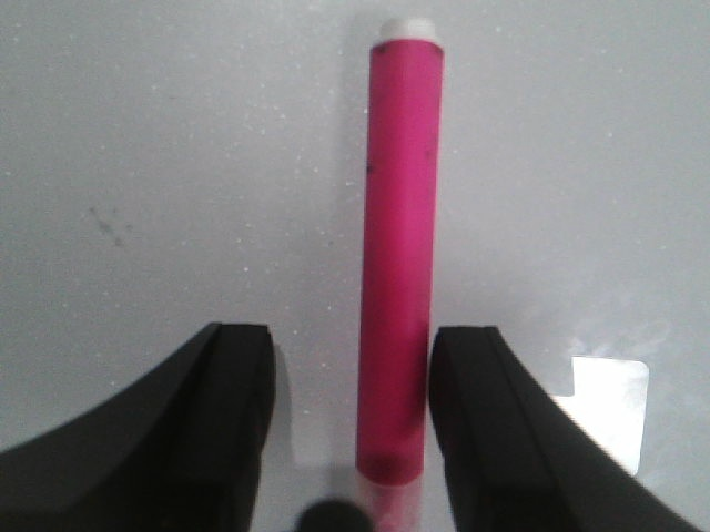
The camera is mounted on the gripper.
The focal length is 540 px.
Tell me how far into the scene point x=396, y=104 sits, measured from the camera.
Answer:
10.8 cm
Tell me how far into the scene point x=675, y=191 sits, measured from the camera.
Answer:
12.6 cm
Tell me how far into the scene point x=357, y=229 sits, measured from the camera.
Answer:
12.6 cm
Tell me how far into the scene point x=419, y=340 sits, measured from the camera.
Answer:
11.4 cm
